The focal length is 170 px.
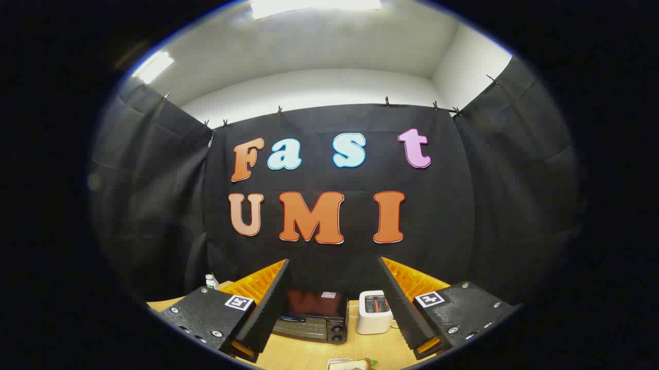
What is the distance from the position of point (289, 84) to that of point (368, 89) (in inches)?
37.85

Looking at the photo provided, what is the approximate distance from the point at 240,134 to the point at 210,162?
0.330 metres

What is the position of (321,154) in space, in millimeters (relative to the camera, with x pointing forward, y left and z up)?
(888, 71, 232)

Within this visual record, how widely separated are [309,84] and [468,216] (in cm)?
213.2

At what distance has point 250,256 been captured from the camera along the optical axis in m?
0.823

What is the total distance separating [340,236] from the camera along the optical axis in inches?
30.65

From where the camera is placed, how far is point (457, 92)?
1.261m

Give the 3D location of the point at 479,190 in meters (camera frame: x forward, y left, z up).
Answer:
(0.674, -0.800, 0.006)

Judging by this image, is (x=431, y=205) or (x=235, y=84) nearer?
(x=431, y=205)

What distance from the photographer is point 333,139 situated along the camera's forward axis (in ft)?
2.956

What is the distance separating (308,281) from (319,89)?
6.689ft

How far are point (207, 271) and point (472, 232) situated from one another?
1.704 m

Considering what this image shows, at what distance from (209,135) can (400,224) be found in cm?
155.3

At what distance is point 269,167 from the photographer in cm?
91.9

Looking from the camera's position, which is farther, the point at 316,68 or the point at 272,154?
the point at 316,68

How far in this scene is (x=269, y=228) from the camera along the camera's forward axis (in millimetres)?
837

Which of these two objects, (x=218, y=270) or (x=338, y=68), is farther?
(x=338, y=68)

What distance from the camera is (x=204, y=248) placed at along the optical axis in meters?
0.831

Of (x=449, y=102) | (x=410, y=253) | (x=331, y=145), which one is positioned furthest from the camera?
(x=449, y=102)

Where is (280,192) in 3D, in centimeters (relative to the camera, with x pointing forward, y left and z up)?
(87.1, 29.0, -0.4)

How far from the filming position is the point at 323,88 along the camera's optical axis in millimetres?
1579

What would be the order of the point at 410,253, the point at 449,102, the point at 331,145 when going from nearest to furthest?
the point at 410,253 < the point at 331,145 < the point at 449,102

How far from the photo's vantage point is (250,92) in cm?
160.1
